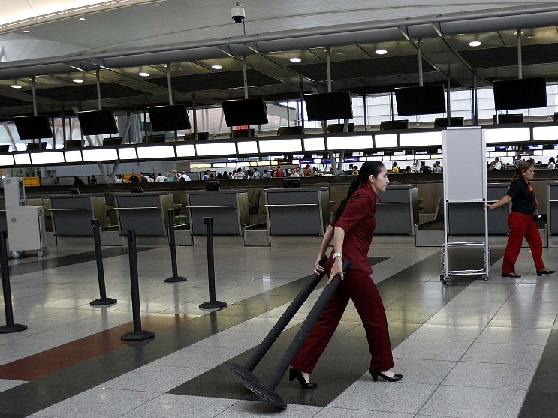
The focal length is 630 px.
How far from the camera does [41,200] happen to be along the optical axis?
1707cm

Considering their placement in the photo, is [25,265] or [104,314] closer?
[104,314]

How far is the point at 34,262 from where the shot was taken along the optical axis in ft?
41.7

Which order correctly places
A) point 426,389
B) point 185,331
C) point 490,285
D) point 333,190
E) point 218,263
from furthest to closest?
point 333,190 → point 218,263 → point 490,285 → point 185,331 → point 426,389

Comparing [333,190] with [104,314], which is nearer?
[104,314]

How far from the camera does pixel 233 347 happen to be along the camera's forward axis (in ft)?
18.6

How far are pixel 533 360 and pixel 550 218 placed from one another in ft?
24.7

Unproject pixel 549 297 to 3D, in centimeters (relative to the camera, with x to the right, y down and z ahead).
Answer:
(309, 101, 723)

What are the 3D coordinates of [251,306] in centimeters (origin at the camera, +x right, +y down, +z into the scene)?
(-33, 115, 746)

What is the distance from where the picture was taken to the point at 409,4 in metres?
15.2

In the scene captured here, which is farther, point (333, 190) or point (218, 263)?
point (333, 190)

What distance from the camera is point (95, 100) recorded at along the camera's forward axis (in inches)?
804

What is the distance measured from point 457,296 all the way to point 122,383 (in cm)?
438

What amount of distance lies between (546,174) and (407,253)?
7471mm

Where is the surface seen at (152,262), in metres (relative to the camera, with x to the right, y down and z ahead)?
(-2.38, 1.00, 11.88)

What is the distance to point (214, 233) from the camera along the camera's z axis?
1454 cm

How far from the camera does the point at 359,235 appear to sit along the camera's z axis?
4.40m

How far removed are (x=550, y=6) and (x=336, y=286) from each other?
8761 millimetres

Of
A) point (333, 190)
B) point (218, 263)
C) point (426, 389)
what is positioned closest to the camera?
point (426, 389)

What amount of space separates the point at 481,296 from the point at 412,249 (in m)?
4.76

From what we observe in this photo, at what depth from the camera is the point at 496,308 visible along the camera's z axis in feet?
22.4

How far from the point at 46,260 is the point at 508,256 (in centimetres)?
908

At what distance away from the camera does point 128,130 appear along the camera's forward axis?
23.6 m
